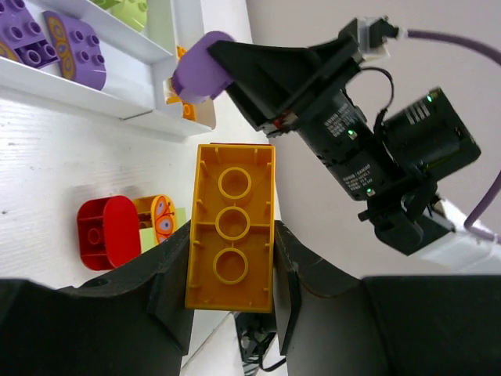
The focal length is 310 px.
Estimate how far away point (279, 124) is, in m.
0.275
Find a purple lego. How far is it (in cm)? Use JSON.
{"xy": [73, 37], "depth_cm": 24.3}
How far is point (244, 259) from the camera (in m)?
0.116
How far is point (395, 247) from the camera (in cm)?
32.8
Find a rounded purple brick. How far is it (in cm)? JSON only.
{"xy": [199, 78], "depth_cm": 25.5}
